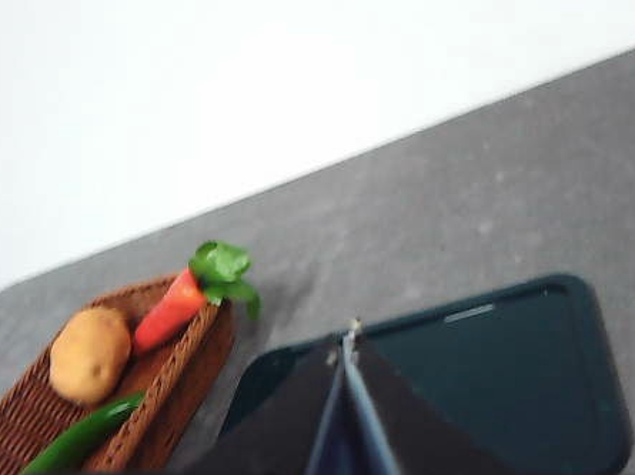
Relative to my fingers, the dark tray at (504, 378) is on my right.
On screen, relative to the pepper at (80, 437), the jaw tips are higher.
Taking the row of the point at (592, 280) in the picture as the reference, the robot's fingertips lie below it.
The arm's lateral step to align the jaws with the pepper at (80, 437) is 0.20 meters left.
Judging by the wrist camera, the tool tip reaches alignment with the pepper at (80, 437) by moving down.
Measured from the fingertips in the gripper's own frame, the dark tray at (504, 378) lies 0.10 meters right, 0.15 meters down and 0.22 meters forward.
